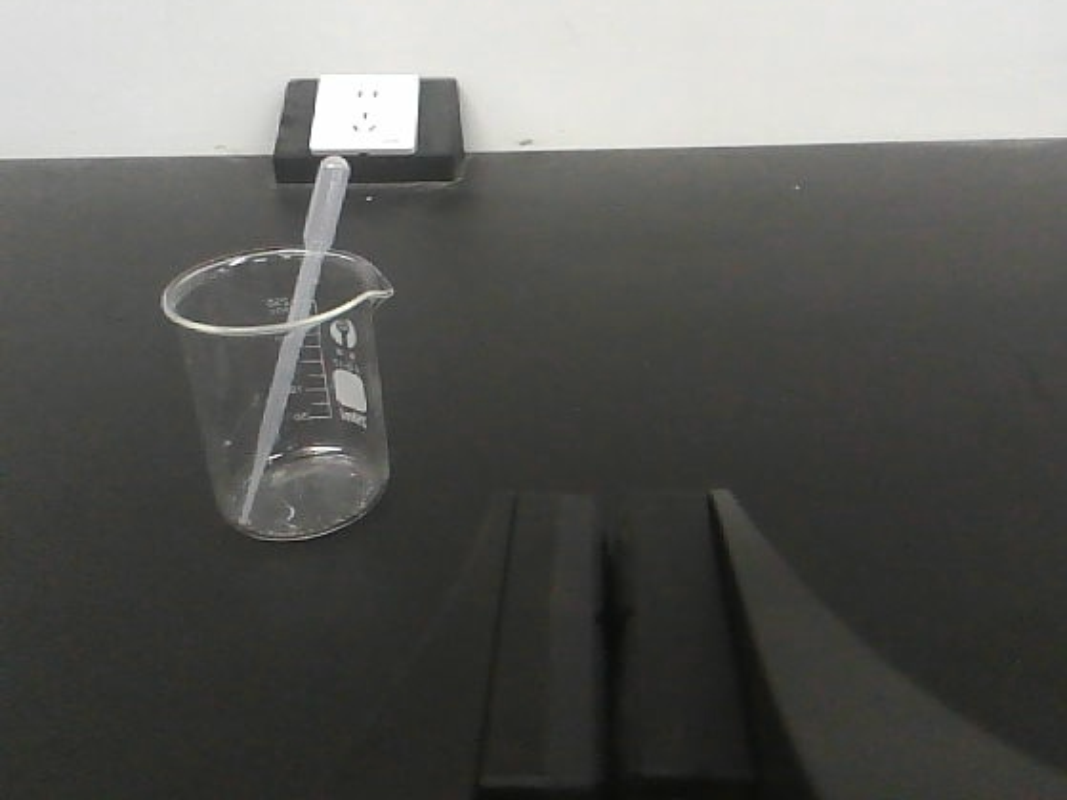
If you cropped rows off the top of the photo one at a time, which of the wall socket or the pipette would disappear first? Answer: the wall socket
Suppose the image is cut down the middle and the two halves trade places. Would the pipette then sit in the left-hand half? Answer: no
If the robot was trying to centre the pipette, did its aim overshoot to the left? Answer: no
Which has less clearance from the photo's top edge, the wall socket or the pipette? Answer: the wall socket
